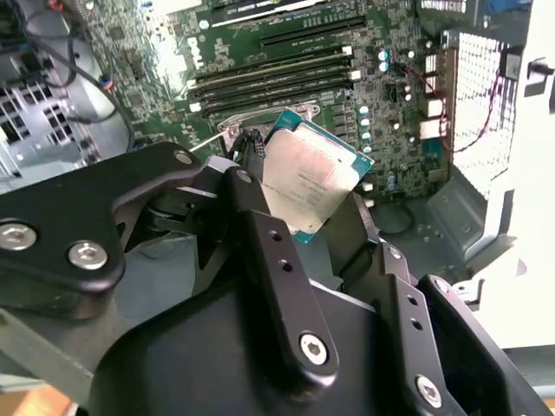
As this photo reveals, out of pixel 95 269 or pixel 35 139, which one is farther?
pixel 35 139

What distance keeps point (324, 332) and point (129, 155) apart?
70 mm

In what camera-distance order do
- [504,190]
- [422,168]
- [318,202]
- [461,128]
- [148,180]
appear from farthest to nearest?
[422,168] > [461,128] > [504,190] > [318,202] > [148,180]

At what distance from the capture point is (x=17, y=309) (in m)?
0.06

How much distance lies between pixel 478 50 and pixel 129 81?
0.29 meters

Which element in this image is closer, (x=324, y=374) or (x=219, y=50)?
(x=324, y=374)

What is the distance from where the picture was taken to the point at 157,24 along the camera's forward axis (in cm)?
29.8

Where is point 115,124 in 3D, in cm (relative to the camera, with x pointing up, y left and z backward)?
(8.6, 17.1, -36.3)

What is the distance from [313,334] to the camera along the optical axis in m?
0.07

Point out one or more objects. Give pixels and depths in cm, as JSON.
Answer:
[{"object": "cpu", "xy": [310, 179], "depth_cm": 15.3}]

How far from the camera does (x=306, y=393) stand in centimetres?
6.0

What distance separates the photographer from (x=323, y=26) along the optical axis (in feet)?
0.95

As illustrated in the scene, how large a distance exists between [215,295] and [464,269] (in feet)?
0.77

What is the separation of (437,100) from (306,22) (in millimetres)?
131

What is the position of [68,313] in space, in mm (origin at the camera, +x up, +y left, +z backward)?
(-20, 38, -62)

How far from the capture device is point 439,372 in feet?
0.25

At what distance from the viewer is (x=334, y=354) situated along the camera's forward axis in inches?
2.60

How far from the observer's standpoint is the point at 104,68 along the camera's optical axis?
0.32m
